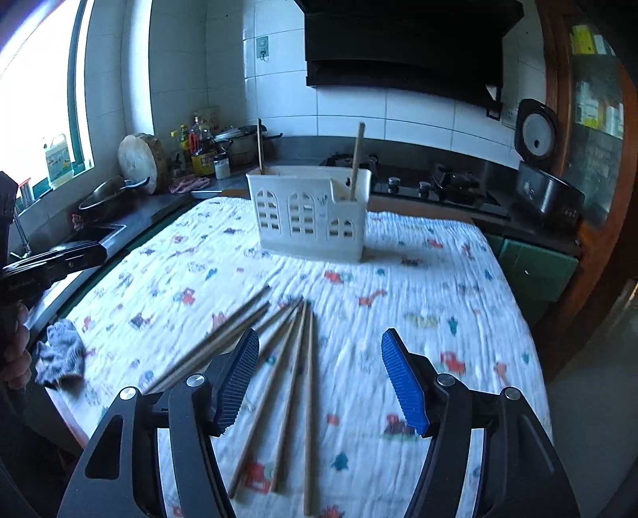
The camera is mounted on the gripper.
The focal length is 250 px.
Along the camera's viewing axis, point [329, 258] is 16.0 inches out.
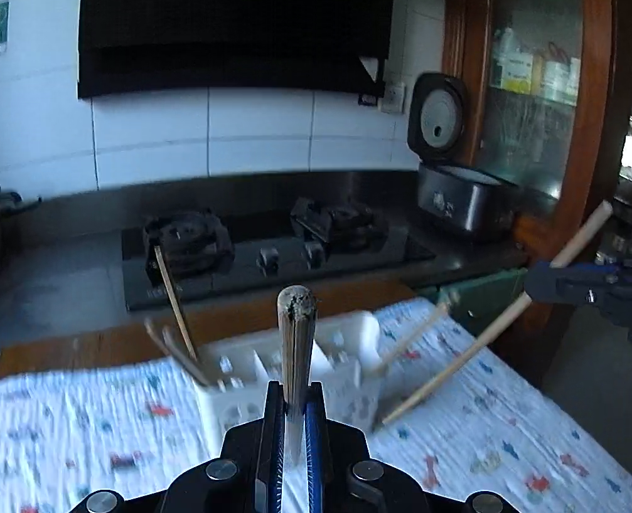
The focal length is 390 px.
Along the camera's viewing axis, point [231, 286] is 29.9 inches out.
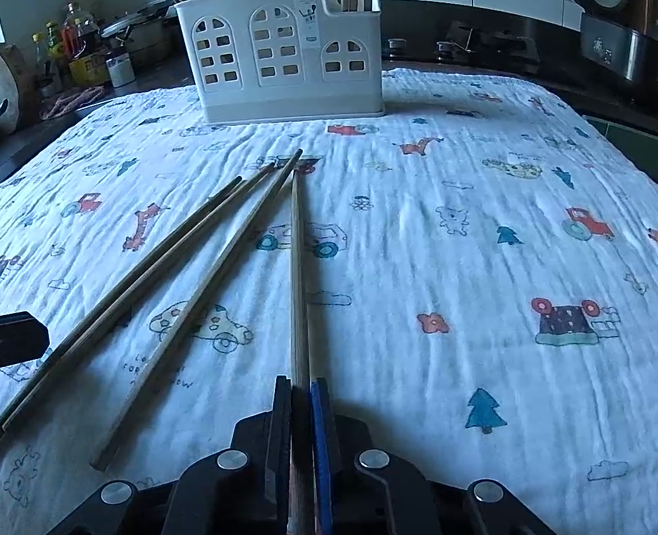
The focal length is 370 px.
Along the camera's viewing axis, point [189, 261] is 7.6 inches out.
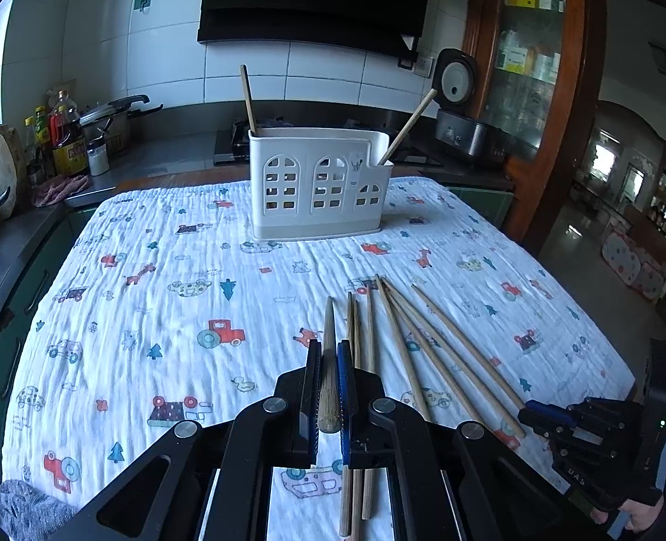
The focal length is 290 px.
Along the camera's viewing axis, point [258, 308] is 11.2 inches out.
